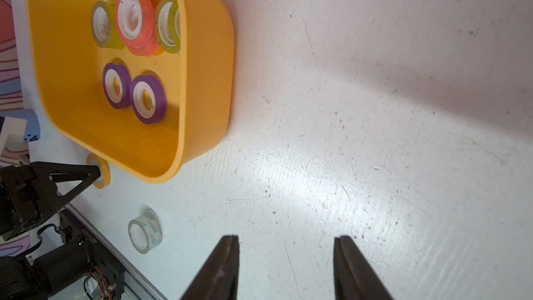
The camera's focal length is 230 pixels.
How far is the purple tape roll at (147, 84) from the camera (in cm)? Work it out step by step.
Real span ≈ 5.2 cm
Opposite edges: (149, 75), (149, 123)
Apparent span = 123 - 75 = 48 px
Depth = focal length * real span / apparent span = 230 * 5.2 / 48 = 24.9 cm
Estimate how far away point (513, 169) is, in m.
0.134
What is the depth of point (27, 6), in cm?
24.0
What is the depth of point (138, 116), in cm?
27.2
